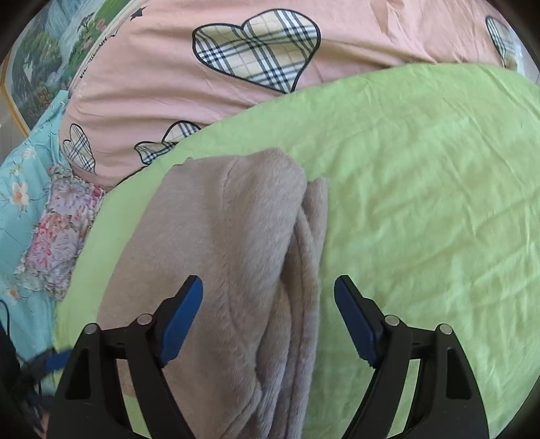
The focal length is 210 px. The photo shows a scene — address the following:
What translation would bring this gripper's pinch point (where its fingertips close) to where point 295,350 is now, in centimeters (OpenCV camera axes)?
(1.7, 4.4, -1.8)

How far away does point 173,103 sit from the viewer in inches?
12.90

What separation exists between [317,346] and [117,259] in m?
0.365

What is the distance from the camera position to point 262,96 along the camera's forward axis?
316 mm

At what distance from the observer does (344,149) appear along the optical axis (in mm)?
211

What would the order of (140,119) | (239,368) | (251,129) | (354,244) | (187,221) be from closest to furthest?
(239,368), (354,244), (187,221), (251,129), (140,119)

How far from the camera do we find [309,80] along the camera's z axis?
285 millimetres

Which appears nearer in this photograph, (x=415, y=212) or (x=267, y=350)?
(x=267, y=350)

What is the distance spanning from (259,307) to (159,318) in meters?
0.062

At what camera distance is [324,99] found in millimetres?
265

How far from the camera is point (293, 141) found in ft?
0.849

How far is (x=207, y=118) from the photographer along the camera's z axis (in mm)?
354

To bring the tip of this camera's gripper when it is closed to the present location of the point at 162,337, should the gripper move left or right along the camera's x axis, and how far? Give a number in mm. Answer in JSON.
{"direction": "left", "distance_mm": 41}

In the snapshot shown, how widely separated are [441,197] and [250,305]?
176 mm

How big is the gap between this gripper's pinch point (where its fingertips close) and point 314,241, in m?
0.053

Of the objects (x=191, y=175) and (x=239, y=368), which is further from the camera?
(x=191, y=175)

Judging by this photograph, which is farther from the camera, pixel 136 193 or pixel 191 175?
pixel 136 193

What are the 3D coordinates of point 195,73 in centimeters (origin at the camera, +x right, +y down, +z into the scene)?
(-12.5, -25.9, 27.8)

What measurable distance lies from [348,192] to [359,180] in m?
0.018

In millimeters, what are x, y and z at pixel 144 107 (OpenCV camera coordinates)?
(-253, -234, 323)

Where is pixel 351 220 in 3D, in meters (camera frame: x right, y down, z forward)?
(0.073, -0.001, 0.170)

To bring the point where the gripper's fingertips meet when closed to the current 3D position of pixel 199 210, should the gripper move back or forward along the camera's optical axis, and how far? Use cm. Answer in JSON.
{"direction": "forward", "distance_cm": 6.0}

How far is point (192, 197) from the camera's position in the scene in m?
0.208

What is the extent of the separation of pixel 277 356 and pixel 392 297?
3.36 inches

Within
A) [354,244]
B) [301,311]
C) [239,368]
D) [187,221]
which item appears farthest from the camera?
[187,221]

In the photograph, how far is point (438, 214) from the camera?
0.414 ft

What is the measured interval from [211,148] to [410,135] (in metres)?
0.305
